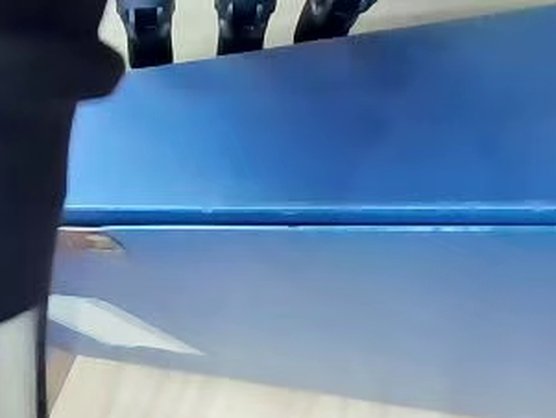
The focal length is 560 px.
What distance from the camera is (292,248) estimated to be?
0.128 meters

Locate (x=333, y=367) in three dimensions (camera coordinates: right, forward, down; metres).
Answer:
(0.021, 0.227, 0.062)

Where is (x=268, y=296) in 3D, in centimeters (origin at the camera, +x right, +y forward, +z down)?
(-0.3, 17.2, 2.7)

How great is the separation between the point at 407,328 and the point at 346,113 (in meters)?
0.081

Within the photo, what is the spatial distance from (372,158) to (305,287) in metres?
0.053

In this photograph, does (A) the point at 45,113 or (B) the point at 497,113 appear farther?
(B) the point at 497,113

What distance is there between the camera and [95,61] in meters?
0.058

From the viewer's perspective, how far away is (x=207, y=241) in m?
0.134

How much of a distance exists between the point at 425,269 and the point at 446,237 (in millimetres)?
19

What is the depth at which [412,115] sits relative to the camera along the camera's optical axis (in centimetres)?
12.5

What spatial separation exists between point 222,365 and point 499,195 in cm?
18.9

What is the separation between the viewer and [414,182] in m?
0.117

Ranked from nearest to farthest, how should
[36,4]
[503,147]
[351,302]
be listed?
[36,4]
[503,147]
[351,302]

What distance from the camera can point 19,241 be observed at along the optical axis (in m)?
0.057

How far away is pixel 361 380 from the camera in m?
0.245

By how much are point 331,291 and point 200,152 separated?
57 mm

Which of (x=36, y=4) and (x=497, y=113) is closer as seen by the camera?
(x=36, y=4)

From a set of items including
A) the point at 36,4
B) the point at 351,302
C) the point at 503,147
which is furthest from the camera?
the point at 351,302

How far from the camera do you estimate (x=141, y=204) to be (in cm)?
13.4

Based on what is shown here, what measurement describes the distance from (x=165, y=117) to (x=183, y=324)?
0.328 feet

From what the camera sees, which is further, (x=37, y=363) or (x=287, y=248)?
(x=287, y=248)

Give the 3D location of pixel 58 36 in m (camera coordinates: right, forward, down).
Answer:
(-0.021, 0.051, -0.017)

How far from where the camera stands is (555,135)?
0.391 feet
